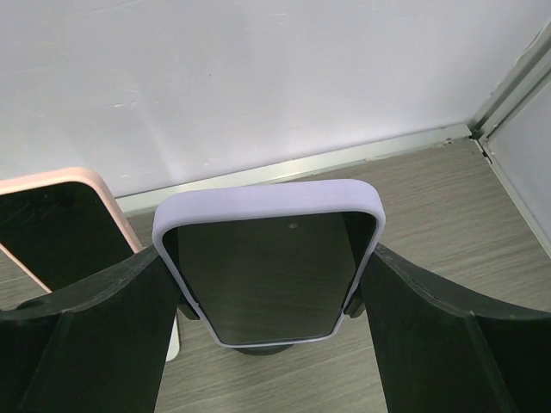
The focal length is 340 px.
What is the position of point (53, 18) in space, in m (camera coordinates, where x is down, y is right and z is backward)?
(-0.123, -0.146, -0.218)

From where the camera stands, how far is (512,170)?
1.417 feet

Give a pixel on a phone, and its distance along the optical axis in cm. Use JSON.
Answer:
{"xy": [271, 275], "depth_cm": 13.0}

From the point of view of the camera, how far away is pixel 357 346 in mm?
322

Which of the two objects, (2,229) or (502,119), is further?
(502,119)

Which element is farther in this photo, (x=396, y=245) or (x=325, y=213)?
(x=396, y=245)

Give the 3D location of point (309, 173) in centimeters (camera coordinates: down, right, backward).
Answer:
(-4.1, 4.0, -41.8)

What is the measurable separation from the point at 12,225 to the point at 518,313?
0.792ft

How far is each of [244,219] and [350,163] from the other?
351mm

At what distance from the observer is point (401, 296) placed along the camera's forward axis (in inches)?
4.00

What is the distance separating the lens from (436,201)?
0.396 m

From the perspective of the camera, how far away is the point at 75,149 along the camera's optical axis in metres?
0.338

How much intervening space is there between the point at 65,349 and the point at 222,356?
272 millimetres

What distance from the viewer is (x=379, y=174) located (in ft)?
1.347

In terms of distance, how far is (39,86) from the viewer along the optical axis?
25.8 centimetres

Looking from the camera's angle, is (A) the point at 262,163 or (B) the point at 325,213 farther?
(A) the point at 262,163

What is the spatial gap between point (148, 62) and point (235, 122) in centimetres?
11.3

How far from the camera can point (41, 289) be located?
337 mm
